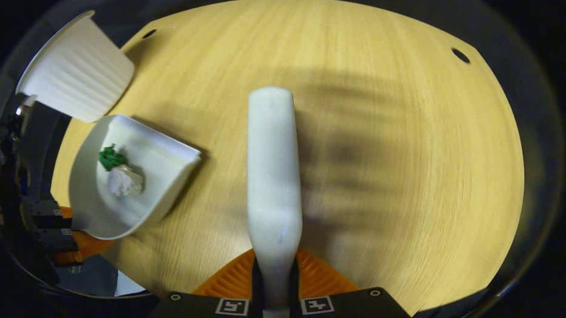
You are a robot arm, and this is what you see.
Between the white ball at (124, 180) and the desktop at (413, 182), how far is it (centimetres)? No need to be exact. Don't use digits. twenty-nine centimetres
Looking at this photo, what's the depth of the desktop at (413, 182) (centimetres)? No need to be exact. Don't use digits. fifteen centimetres
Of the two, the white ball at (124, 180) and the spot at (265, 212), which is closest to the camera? the spot at (265, 212)
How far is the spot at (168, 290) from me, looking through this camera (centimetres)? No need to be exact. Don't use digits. fourteen centimetres
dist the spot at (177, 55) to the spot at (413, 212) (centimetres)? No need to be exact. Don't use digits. thirty-eight centimetres
